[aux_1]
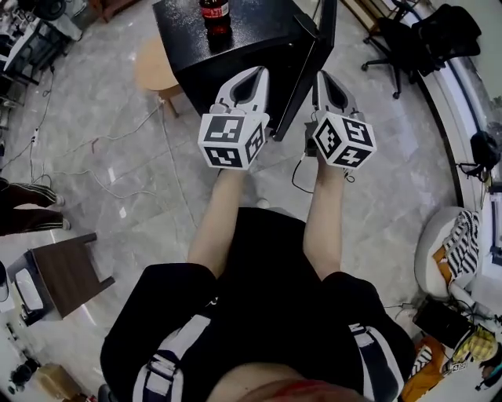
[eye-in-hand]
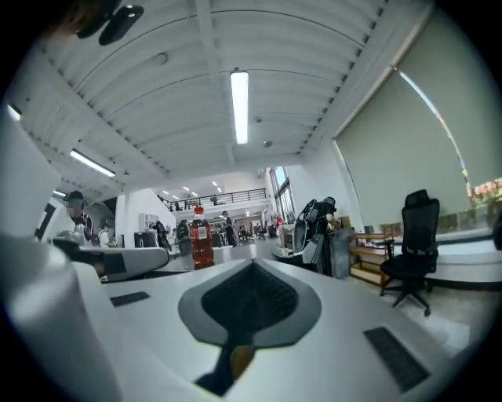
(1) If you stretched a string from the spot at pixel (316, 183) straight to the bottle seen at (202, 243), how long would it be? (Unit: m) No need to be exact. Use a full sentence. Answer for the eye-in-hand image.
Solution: distance from the spot at pixel (316, 183) to the bottle seen at (202, 243) is roughly 2.8 metres
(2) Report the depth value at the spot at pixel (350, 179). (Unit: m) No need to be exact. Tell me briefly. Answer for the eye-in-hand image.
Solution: The spot at pixel (350, 179) sits 1.8 metres from the camera.
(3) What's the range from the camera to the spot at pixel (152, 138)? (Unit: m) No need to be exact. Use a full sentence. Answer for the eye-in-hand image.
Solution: In camera coordinates, the spot at pixel (152, 138) has a depth of 1.6 metres.
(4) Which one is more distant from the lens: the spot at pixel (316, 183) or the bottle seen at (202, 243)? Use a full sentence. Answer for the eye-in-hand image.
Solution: Seen from the camera, of the spot at pixel (316, 183) and the bottle seen at (202, 243) the further one is the spot at pixel (316, 183).
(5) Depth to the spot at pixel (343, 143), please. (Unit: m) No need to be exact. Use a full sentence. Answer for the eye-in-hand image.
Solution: The estimated depth of the spot at pixel (343, 143) from the camera is 1.7 metres.
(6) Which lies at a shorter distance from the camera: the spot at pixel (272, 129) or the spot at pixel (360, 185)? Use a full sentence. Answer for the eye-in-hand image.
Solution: Of the spot at pixel (272, 129) and the spot at pixel (360, 185), the lower depth value goes to the spot at pixel (360, 185).
